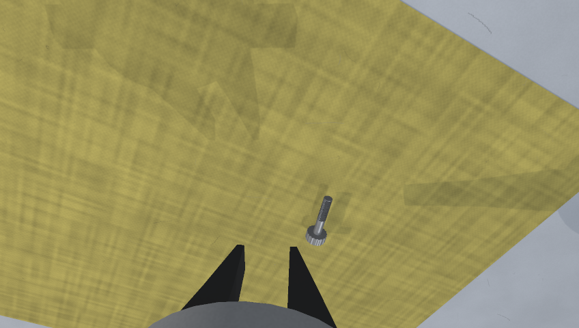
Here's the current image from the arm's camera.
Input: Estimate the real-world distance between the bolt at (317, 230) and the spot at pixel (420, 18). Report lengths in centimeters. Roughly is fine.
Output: They're about 12 centimetres apart.
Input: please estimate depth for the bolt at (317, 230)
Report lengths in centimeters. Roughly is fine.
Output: Maybe 19 centimetres.
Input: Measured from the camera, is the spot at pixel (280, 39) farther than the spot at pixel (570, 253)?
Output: no
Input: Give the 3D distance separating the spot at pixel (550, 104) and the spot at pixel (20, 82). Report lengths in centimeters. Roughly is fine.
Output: About 25 centimetres, straight-line.
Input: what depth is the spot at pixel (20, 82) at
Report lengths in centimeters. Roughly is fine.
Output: I'd estimate 15 centimetres.
